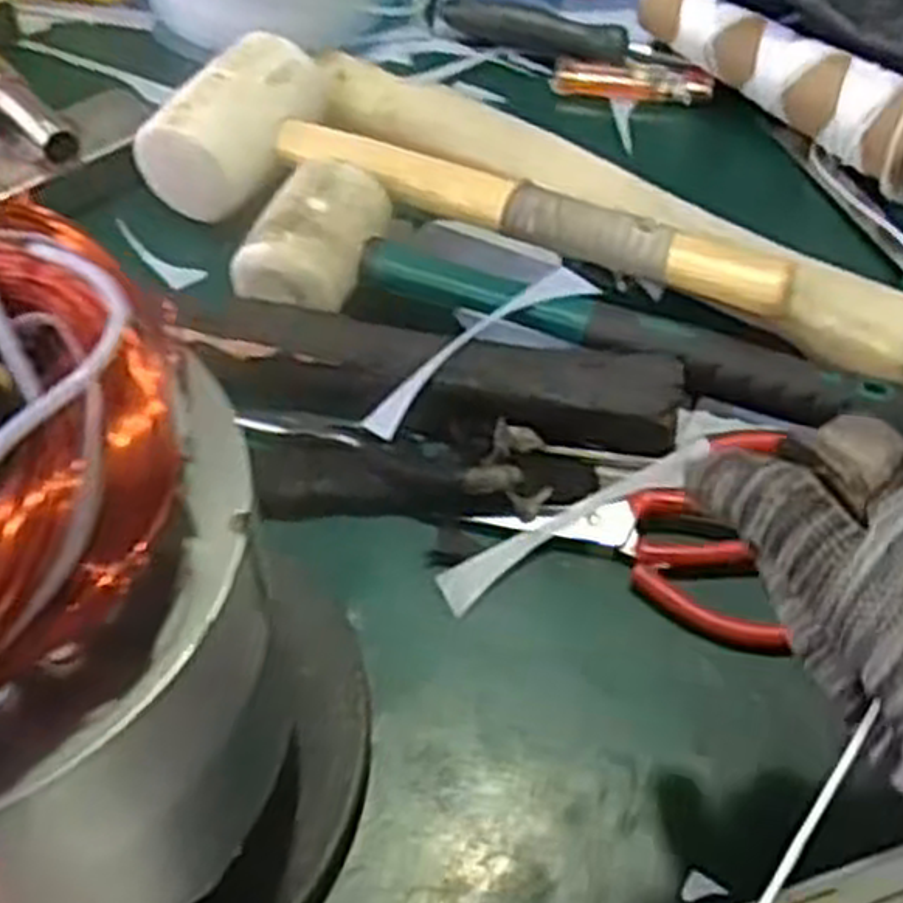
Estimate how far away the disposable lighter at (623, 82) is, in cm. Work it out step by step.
Endpoints: (553, 74), (713, 88)
Actual size ≈ 8.8 cm
Size in pixels = √((713 − 553)² + (88 − 74)²) = 161 px
Focal length ≈ 1140 px
Depth = focal length × actual size ÷ size in pixels = 1140 × 8.8 ÷ 161 = 62.3 cm
